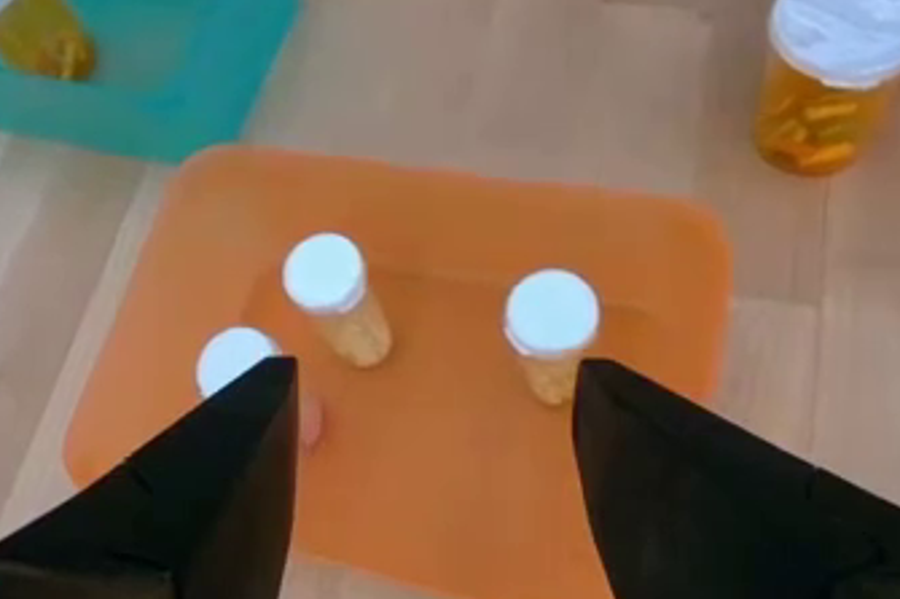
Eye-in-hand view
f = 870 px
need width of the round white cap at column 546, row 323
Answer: 26 millimetres or so.
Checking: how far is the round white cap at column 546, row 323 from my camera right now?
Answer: Looks like 255 millimetres.
